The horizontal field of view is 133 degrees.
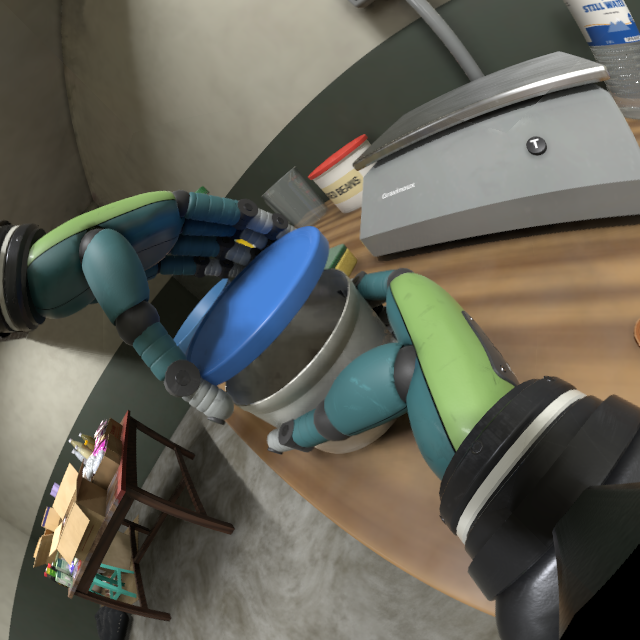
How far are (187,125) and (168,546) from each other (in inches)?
106.48

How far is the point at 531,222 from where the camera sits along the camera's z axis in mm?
165

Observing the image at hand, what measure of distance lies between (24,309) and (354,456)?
0.708 feet

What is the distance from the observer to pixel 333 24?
31.8cm

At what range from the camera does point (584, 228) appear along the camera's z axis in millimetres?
137

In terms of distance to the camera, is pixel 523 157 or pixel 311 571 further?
pixel 311 571

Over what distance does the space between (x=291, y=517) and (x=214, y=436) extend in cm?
126.9

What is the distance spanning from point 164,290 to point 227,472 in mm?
2134

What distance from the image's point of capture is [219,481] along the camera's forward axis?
1.640m

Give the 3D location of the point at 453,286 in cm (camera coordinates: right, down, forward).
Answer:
(11.1, -2.8, 21.2)

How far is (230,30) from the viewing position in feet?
1.246

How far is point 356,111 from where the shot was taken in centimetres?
48.9

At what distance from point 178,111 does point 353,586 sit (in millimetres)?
1840

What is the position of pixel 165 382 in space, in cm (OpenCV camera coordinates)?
(-6.9, 2.8, 10.8)

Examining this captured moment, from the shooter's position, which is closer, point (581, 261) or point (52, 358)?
point (581, 261)

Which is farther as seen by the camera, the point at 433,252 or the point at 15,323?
the point at 433,252

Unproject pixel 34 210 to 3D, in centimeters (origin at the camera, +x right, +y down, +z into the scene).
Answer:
(-237.6, -91.1, 127.7)

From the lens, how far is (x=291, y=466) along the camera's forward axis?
0.202 meters

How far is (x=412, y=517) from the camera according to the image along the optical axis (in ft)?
0.383

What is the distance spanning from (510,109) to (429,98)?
1.064ft

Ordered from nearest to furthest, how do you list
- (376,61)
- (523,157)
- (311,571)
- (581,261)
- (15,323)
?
1. (15,323)
2. (581,261)
3. (523,157)
4. (376,61)
5. (311,571)

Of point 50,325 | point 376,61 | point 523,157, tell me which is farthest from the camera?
point 50,325

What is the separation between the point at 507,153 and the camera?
0.161m
